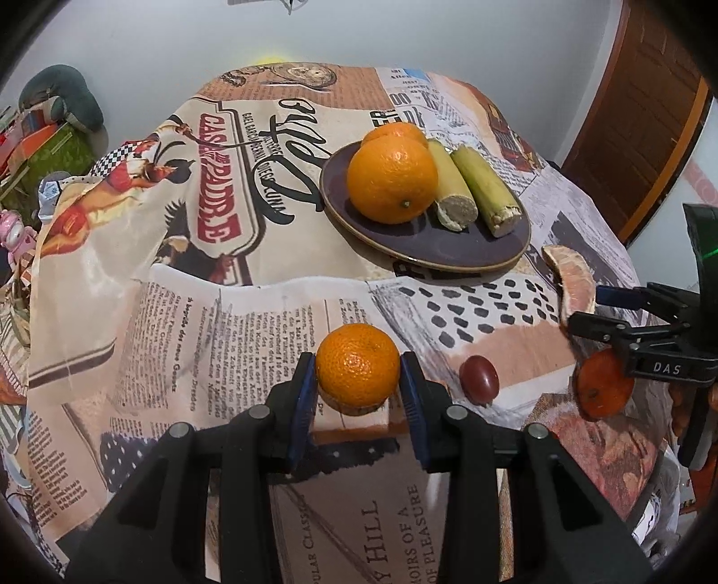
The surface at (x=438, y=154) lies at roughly 0.23 m from the camera.
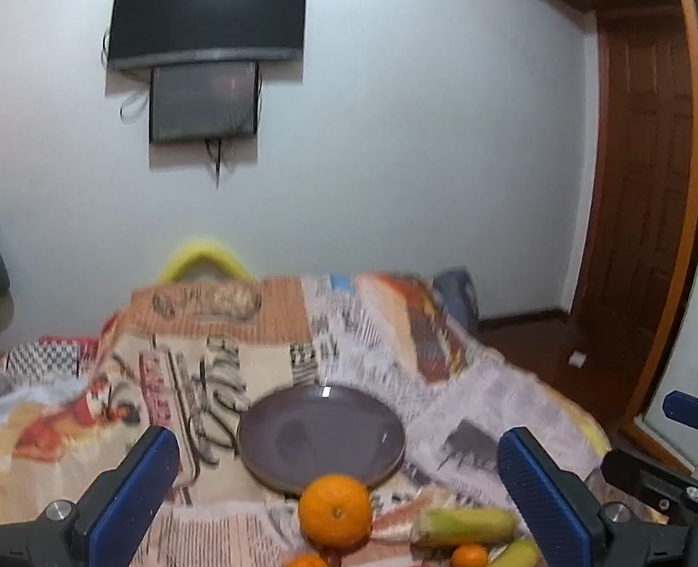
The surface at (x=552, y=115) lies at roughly 1.78 m from the camera.
